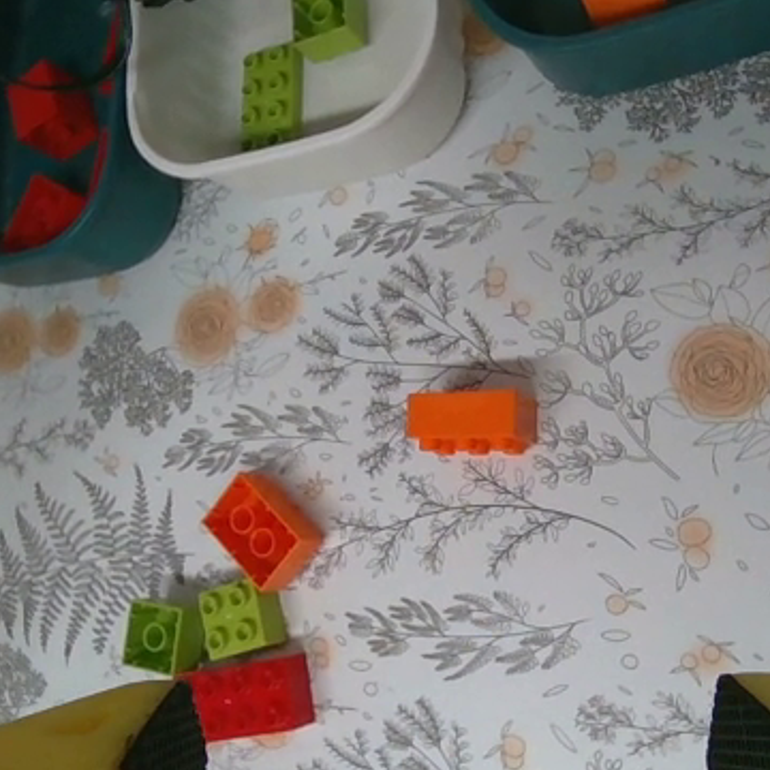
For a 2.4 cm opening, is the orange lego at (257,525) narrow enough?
no
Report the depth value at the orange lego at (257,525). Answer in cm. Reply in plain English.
The depth is 38.4 cm.
